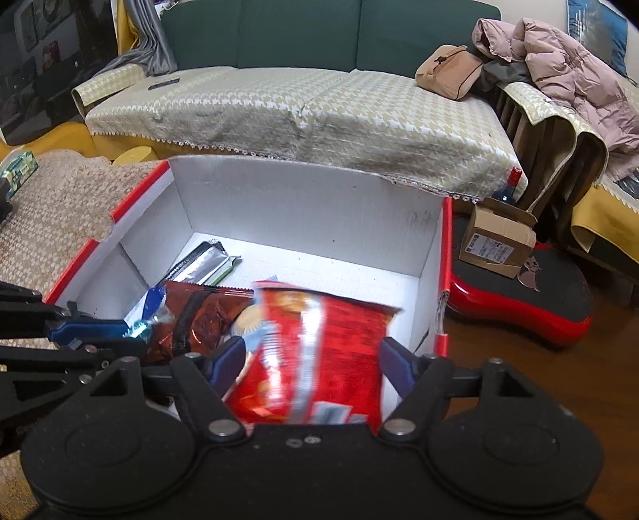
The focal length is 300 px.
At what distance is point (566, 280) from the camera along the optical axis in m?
0.704

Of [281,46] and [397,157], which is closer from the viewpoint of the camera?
[397,157]

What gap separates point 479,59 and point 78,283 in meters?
1.293

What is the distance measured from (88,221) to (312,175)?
390 millimetres

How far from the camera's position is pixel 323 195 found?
251 millimetres

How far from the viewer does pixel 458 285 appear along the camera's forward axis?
0.715 metres

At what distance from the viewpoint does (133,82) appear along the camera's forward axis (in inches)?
48.90

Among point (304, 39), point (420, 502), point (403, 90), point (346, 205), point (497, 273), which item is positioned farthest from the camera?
point (304, 39)

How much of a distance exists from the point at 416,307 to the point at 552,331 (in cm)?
72.6

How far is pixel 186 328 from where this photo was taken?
198 mm

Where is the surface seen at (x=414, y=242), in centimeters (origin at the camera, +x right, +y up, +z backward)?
(8.9, 2.7, -25.3)

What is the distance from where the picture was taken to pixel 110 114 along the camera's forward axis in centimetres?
99.9

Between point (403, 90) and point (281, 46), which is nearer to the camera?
point (403, 90)

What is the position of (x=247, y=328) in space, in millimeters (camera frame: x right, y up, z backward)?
(-53, -44, -228)

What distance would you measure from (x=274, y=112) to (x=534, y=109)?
749 millimetres

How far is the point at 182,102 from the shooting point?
0.888 m

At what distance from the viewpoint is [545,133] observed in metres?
0.582
